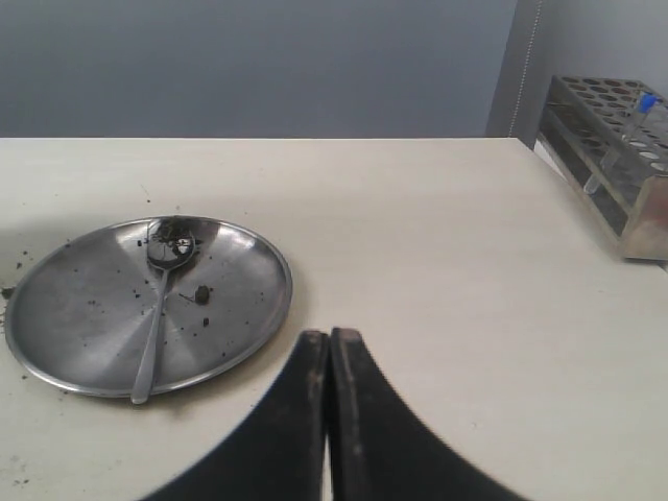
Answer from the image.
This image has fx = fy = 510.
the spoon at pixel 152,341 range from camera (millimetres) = 360
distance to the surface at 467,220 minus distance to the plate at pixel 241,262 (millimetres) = 91
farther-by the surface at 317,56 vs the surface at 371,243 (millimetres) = 358
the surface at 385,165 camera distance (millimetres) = 625
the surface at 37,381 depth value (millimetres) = 338
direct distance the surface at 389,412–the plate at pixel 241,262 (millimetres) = 366
